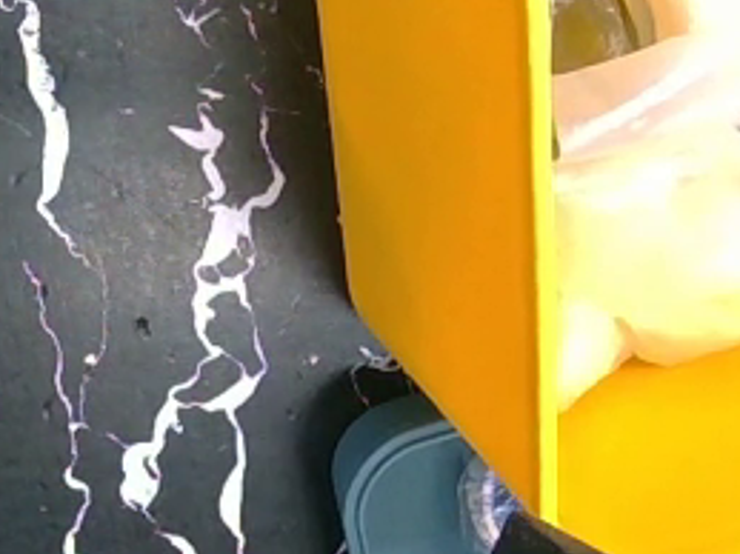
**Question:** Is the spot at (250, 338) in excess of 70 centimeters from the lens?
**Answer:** No

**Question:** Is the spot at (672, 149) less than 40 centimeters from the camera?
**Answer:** Yes

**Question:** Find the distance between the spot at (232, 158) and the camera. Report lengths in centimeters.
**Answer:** 28.5 centimeters

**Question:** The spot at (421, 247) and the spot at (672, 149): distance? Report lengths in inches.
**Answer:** 2.2 inches

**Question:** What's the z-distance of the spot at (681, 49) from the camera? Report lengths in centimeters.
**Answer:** 18.6 centimeters

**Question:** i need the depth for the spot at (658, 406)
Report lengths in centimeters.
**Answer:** 26.5 centimeters

